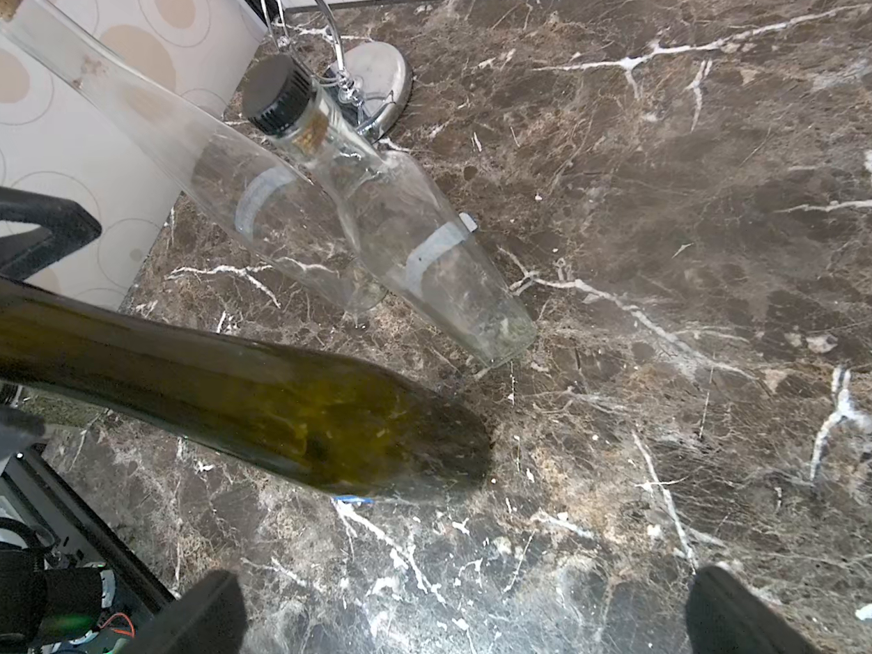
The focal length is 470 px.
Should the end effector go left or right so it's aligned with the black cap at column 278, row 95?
Left
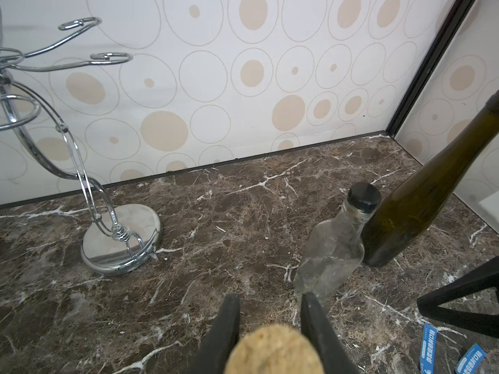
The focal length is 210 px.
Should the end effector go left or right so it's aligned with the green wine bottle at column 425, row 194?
Right
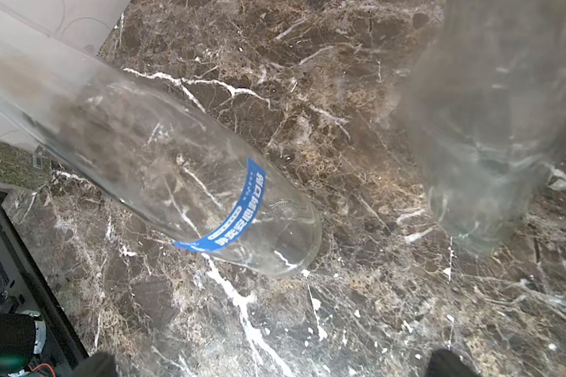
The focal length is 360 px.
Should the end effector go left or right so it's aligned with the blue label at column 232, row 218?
Left
